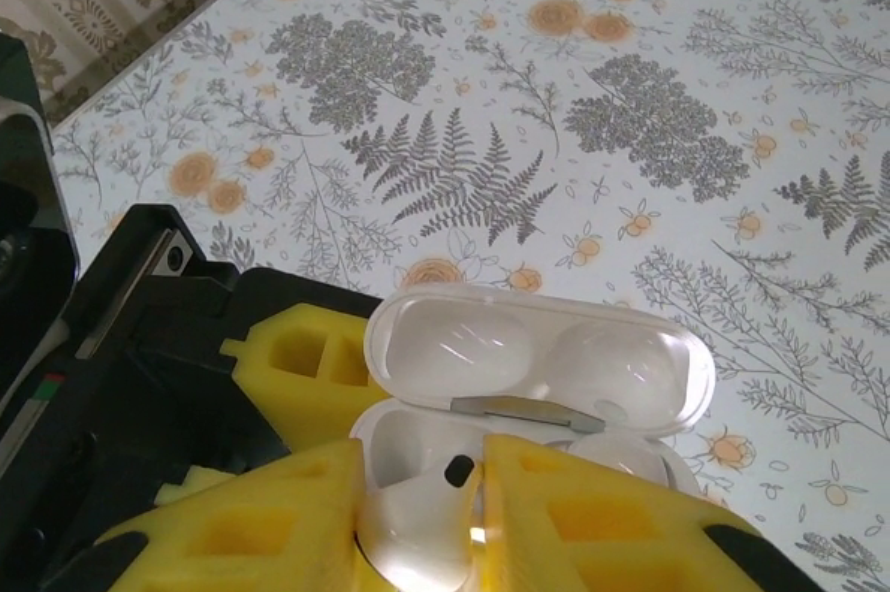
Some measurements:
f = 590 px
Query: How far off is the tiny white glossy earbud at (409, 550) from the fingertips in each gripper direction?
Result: Left: 0.2 centimeters; down: 0.0 centimeters; back: 1.5 centimeters.
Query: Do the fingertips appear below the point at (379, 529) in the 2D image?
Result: No.
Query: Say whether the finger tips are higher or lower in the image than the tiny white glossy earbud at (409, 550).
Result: Higher.
